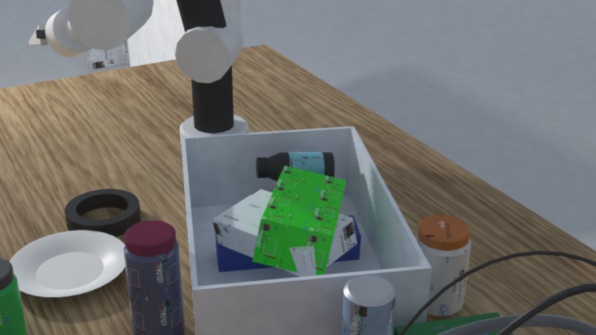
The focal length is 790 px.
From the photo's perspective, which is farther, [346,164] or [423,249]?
[346,164]

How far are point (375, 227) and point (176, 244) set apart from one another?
1.012ft

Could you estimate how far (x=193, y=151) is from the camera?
3.828ft

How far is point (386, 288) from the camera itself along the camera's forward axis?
0.807m

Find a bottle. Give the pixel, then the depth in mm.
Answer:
(295, 161), 1121 mm

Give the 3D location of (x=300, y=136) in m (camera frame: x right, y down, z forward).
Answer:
(0.003, -0.046, 1.184)

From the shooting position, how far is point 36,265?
1064 mm

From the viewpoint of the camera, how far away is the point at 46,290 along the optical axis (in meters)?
1.006

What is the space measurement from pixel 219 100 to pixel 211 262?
1.195ft

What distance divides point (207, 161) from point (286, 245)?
0.294 metres

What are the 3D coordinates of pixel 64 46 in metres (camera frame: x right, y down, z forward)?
(-0.375, -0.194, 1.267)

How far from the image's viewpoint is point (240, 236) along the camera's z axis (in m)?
0.995

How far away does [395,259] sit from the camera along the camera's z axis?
990 millimetres

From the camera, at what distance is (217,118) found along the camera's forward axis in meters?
1.362

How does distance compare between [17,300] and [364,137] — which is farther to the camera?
[364,137]

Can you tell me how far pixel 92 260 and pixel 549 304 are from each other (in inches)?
27.51

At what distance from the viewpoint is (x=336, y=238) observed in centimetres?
95.2

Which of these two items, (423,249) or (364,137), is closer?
(423,249)

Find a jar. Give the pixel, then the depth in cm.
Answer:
[445,260], 93.4 cm
